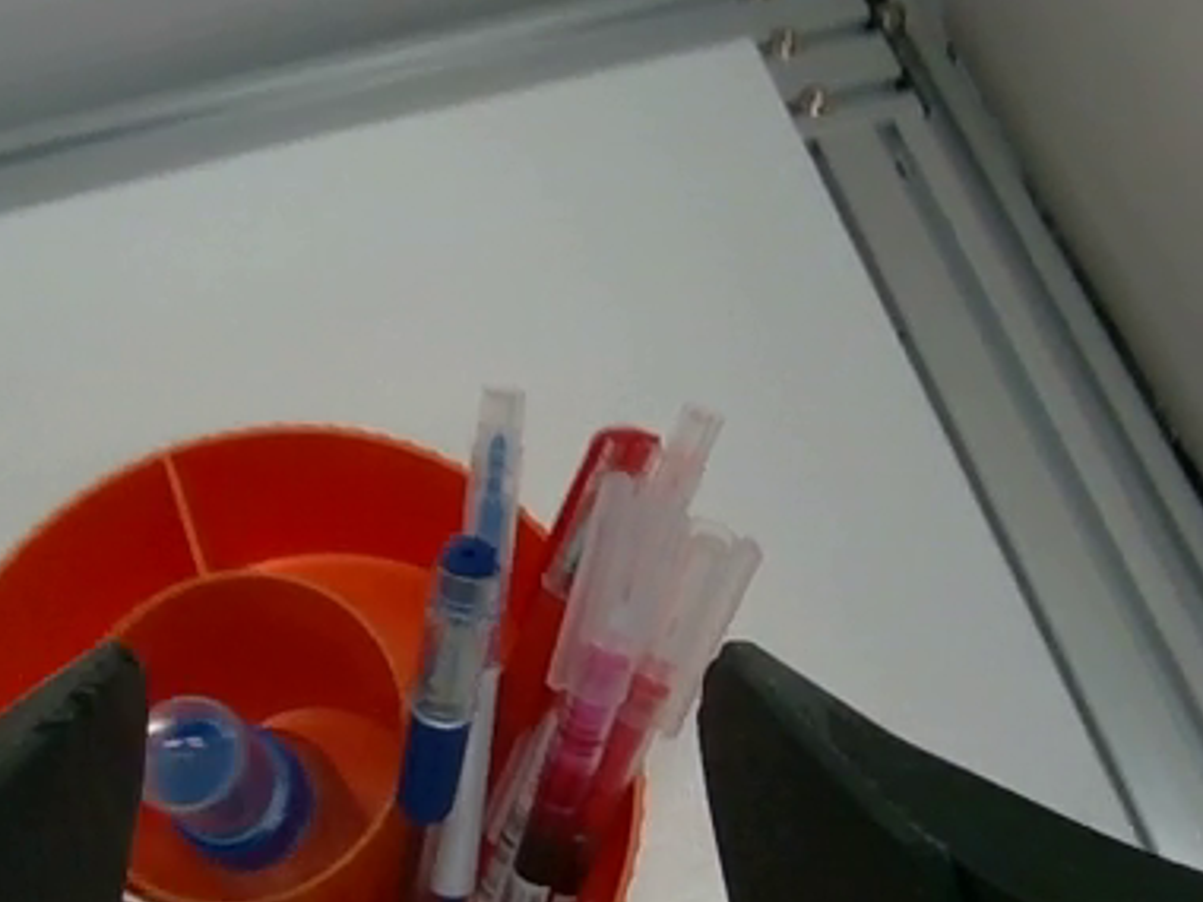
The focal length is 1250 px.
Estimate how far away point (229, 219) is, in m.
0.422
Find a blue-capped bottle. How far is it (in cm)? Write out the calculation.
Position in the image: (251, 795)
Opposite edges: (188, 844), (288, 737)
Span in the image = √((288 − 188)² + (844 − 737)²) = 146 px
Real span ≈ 2.2 cm
Depth = focal length × real span ÷ span in the image = 1250 × 2.2 ÷ 146 = 18.8 cm
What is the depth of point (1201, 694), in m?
0.344
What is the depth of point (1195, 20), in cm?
36.6
